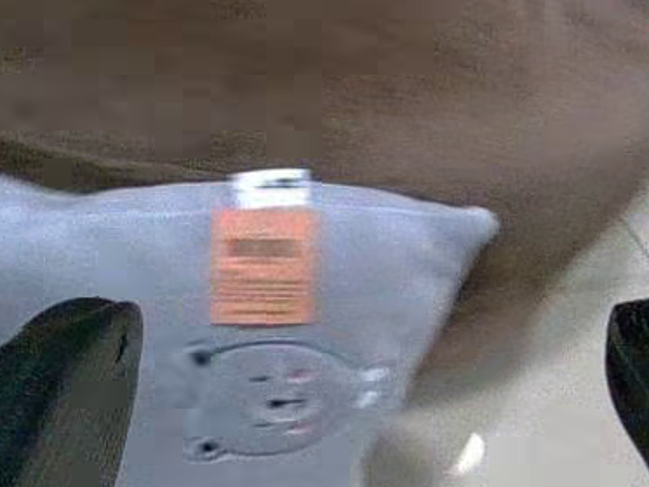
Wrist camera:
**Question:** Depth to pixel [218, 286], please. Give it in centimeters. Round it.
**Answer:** 30 centimeters, roughly.

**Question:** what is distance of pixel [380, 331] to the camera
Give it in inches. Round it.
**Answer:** I'd estimate 13 inches.

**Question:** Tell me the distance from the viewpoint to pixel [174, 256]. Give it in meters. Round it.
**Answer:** About 0.30 meters from the camera.

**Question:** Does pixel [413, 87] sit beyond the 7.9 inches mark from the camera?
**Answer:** yes

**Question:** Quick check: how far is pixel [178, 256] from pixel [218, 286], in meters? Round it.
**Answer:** Just about 0.02 meters.

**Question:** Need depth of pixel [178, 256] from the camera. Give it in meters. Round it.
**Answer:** Pixel [178, 256] sits about 0.30 meters away.

